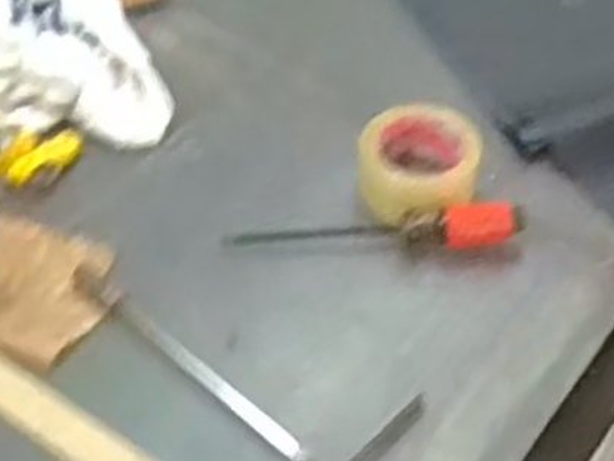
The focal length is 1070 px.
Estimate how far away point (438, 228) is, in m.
0.86
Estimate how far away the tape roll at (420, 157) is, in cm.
92.8
